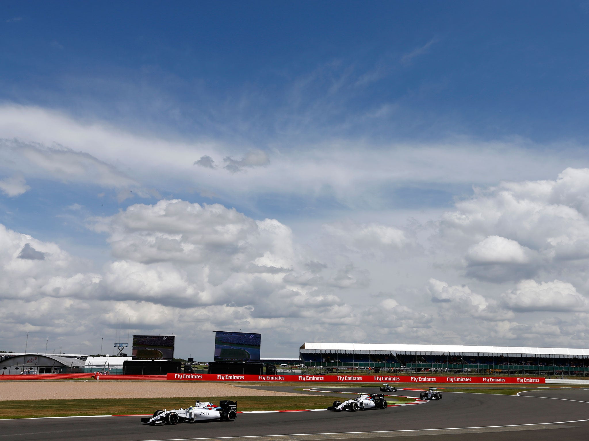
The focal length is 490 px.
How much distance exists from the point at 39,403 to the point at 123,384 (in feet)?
89.7

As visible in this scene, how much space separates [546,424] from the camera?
28.5 metres

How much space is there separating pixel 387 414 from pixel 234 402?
10.7 m

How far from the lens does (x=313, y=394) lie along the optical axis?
52.1 metres

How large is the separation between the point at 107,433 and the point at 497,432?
19002 mm

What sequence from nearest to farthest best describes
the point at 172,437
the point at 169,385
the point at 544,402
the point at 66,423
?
the point at 172,437
the point at 66,423
the point at 544,402
the point at 169,385

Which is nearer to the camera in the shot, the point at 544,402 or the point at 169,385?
the point at 544,402

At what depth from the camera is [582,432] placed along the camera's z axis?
25.2 meters

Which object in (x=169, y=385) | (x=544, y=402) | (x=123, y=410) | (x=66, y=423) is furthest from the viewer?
(x=169, y=385)

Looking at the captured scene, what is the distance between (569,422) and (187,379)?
2430 inches

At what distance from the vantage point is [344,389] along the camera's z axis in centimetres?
6072

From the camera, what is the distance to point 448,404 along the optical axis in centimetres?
4125

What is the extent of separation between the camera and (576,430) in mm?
26156

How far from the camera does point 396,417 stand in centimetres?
3036

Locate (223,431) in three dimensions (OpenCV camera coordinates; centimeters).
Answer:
(-341, 1015, 2339)

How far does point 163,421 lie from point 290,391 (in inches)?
1281

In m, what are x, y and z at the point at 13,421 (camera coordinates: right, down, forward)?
(-14.63, 10.49, 25.30)

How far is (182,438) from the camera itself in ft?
69.1

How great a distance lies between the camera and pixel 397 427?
1025 inches

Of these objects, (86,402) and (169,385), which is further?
(169,385)

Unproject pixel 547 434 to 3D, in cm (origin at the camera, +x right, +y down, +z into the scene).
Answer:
(1265, 1071, 2431)

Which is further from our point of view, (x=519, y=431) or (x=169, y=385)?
(x=169, y=385)

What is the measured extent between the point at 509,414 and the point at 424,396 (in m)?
12.3
